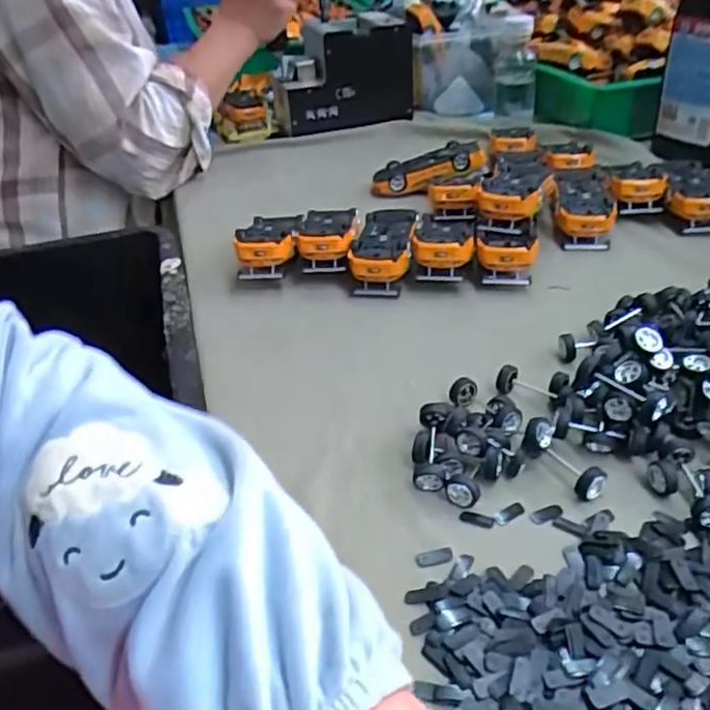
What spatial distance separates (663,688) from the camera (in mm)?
294

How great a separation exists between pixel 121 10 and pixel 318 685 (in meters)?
0.752

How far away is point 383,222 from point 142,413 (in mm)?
412

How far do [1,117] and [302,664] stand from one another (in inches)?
30.38

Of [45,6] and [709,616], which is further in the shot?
[45,6]

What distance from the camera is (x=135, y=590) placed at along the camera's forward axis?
0.708 ft

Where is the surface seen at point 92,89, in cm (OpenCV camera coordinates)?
(-27.4, -27.7, 70.9)

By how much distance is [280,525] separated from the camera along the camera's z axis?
0.738ft

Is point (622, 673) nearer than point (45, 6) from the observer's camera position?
Yes

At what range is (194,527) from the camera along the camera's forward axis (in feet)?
0.737

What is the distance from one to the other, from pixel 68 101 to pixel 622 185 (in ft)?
1.834

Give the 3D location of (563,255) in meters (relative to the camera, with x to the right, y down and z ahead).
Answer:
(0.193, -0.092, 0.621)

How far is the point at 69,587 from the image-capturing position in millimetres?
221

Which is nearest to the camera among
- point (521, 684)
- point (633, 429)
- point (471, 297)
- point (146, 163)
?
point (521, 684)

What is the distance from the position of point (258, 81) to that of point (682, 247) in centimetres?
68.5

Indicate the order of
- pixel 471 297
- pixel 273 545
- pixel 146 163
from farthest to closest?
pixel 146 163
pixel 471 297
pixel 273 545

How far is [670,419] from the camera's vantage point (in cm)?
42.7

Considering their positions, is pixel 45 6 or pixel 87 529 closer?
pixel 87 529

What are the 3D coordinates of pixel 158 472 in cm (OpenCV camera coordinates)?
(-6.8, 4.1, 23.6)

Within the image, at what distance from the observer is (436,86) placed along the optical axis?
94.6 centimetres

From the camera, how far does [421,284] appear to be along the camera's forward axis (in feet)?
1.908

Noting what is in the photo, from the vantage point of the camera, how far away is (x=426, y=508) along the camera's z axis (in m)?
0.397

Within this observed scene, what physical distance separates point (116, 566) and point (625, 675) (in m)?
0.227
